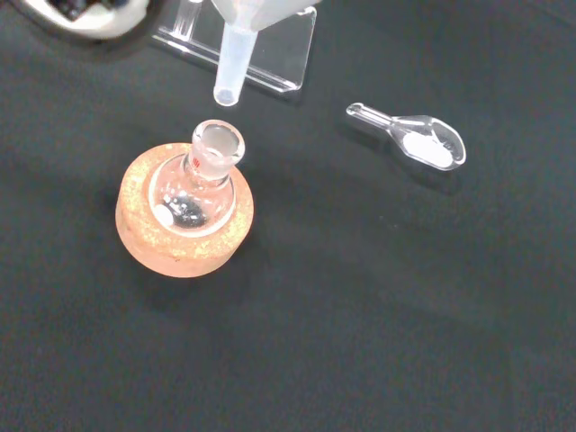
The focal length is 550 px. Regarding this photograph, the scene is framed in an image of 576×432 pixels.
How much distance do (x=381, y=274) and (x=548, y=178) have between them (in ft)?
0.736

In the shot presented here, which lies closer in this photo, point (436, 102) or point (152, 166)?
point (152, 166)

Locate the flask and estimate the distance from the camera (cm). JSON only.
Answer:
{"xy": [193, 184], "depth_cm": 29.5}

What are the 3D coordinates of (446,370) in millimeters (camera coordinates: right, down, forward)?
(107, 105, 379)

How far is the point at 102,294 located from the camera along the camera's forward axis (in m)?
0.312

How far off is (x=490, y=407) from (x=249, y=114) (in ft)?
0.877

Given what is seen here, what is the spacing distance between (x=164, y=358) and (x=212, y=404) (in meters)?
0.037

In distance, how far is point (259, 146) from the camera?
1.311ft

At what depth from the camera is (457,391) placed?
14.78 inches

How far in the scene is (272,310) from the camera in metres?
0.348

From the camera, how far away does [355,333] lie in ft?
1.194

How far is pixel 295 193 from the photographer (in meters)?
0.394

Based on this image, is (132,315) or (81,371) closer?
(81,371)

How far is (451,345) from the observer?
390mm

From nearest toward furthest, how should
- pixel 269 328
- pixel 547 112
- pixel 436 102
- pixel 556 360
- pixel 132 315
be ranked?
1. pixel 132 315
2. pixel 269 328
3. pixel 556 360
4. pixel 436 102
5. pixel 547 112

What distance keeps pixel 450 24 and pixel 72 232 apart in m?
0.423

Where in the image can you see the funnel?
(236, 54)

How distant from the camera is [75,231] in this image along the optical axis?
0.321 m

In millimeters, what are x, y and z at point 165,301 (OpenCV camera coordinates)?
(-74, 50, 324)
